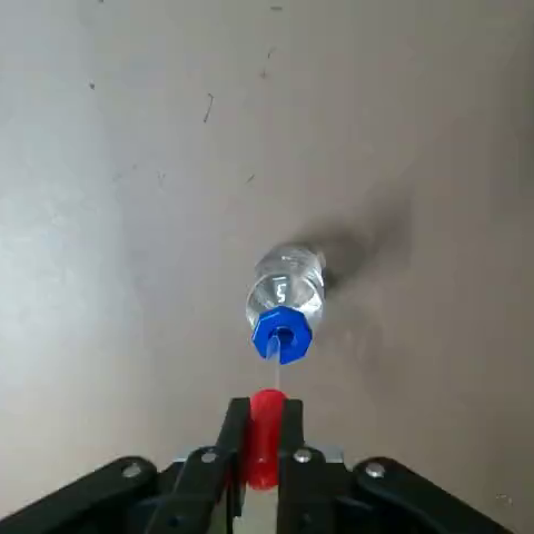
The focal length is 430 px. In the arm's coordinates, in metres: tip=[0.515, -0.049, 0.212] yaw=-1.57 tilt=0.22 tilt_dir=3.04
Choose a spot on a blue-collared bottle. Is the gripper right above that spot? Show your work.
Blue-collared bottle: at (285, 292)
Going straight down, the gripper lands at: (285, 274)
Error right in the image ≈ 0.001 m
Error up in the image ≈ -0.006 m
Image right, in the arm's axes = (cos(yaw), sin(yaw)) = (cos(-1.57), sin(-1.57)) = (0.001, -1.000)
Image up, in the arm's axes = (-sin(yaw), cos(yaw)) = (1.000, 0.001)
Move = error right * image right + error up * image up = 0.001 * (0.001, -1.000) + (-0.006) * (1.000, 0.001) = (-0.006, -0.001) m
Target = tip + move = (0.515, -0.049) + (-0.006, -0.001) = (0.509, -0.050) m
Distance to move = sqrt((-0.006)^2 + (-0.001)^2) = 0.006 m
Lined up (within 0.02 m)? 0.006 < 0.02, so yes
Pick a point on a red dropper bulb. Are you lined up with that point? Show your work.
Red dropper bulb: at (264, 441)
Going straight down, the gripper lands at: (285, 274)
Error right in the image ≈ 0.001 m
Error up in the image ≈ 0.009 m (as if seen from straight overhead; perspective puts the point's pixel below the landing spot)
Image right, in the arm's axes = (cos(yaw), sin(yaw)) = (cos(-1.57), sin(-1.57)) = (0.001, -1.000)
Image up, in the arm's axes = (-sin(yaw), cos(yaw)) = (1.000, 0.001)
Move = error right * image right + error up * image up = 0.001 * (0.001, -1.000) + 0.009 * (1.000, 0.001) = (0.009, -0.001) m
Target = tip + move = (0.515, -0.049) + (0.009, -0.001) = (0.524, -0.050) m
Distance to move = sqrt(0.009^2 + (-0.001)^2) = 0.009 m
Lined up (within 0.02 m)? 0.009 < 0.02, so yes
